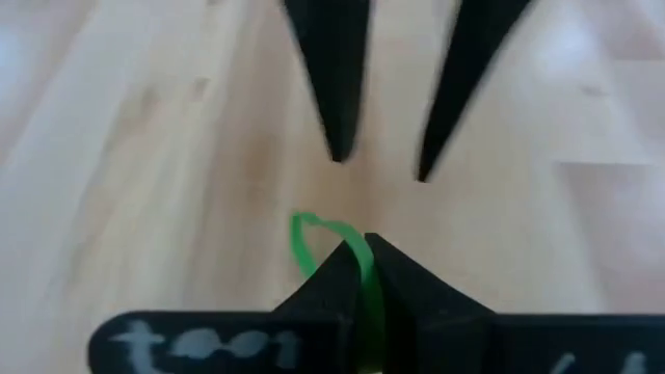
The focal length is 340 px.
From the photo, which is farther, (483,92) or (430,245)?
(483,92)

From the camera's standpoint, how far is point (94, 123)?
16.8cm

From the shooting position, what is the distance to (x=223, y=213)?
14.6 centimetres

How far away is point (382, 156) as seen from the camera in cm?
16.1

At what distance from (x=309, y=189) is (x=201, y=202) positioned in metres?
0.05

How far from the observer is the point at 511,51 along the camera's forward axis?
19.9 cm

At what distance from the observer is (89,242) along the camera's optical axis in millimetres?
138

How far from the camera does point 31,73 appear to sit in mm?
184

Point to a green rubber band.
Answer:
[330,241]

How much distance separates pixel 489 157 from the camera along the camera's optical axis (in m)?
0.16

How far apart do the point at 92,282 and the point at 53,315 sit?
1.6 cm

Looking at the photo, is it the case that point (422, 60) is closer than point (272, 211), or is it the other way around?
point (272, 211)

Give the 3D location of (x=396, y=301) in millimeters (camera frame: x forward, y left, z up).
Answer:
(71, -13, -24)

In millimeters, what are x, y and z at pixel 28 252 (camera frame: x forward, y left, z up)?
(136, 125, -25)

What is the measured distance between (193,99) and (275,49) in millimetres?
56

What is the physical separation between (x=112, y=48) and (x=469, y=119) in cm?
20.5

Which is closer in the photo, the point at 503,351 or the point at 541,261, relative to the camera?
the point at 503,351

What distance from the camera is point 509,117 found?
0.572 feet
